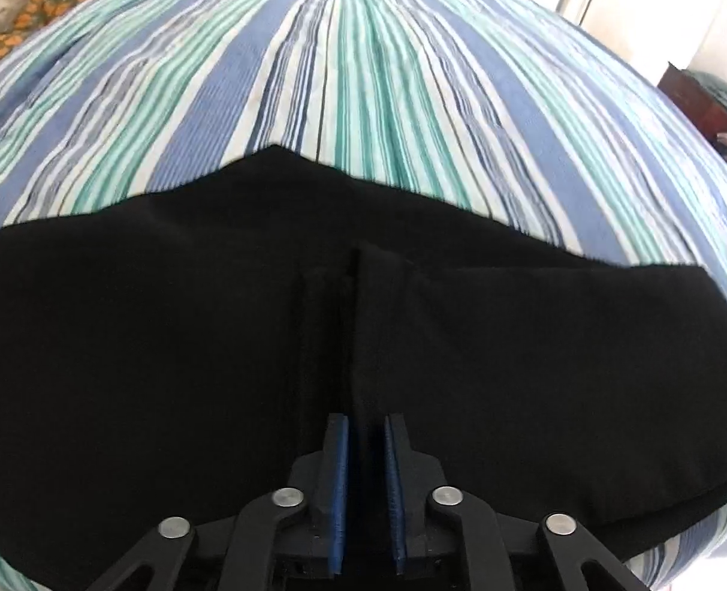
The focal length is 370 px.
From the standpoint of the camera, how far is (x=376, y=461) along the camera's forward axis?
4.78 inches

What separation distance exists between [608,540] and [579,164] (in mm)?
326

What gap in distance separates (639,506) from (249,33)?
1.966ft

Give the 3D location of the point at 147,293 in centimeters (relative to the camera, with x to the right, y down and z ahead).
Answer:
(-10.1, -0.3, 15.3)

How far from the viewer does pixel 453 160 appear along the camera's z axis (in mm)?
275

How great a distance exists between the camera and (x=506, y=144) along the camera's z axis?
0.30 metres

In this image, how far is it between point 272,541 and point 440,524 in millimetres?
37

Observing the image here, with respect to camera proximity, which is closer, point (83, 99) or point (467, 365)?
point (467, 365)

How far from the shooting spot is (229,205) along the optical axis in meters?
0.20

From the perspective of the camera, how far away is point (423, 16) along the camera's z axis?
49.4cm

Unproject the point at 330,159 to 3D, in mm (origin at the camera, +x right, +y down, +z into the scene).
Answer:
(-23, -98, 252)

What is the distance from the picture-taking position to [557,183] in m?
0.28

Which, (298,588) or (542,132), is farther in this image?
(542,132)

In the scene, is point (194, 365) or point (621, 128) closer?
point (194, 365)

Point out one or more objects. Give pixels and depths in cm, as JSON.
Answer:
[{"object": "pants", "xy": [127, 365], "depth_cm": 13.9}, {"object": "bed", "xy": [367, 83], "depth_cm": 32.7}]

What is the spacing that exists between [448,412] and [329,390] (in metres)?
0.05

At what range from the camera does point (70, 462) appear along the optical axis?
0.360ft

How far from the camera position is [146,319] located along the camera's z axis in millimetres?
148
